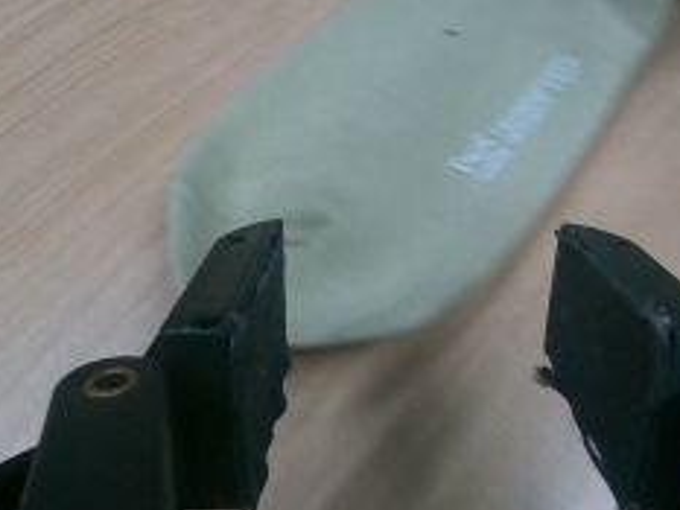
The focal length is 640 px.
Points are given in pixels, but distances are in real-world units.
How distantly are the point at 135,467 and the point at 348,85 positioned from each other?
12.7 centimetres

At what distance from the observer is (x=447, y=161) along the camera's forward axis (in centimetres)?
15.5

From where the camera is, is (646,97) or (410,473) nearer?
(410,473)

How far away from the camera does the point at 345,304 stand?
142mm

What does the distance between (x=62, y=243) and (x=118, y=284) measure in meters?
0.018

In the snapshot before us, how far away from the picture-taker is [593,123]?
6.20 inches

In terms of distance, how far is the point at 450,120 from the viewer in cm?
16.0

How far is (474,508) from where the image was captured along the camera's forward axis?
4.92 inches

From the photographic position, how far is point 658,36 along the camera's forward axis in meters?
0.168

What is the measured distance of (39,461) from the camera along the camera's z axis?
0.190ft

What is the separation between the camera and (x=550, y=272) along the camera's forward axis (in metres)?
0.143

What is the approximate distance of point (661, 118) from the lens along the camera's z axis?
158 millimetres

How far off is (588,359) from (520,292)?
0.058 metres

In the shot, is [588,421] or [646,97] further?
[646,97]

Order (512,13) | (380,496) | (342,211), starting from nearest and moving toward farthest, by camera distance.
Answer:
1. (380,496)
2. (342,211)
3. (512,13)

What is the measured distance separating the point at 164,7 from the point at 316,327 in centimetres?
10.3

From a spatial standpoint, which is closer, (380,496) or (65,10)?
(380,496)

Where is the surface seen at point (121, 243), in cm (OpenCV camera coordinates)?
(-5.1, -0.3, 15.1)

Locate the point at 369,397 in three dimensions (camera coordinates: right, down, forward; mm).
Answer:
(6, 30, 134)

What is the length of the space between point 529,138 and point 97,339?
112mm

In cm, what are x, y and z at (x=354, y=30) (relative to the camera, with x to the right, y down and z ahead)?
(0.4, -6.1, 17.3)

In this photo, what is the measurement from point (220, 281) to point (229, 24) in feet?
0.376

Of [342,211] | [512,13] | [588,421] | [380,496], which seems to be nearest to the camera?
[588,421]
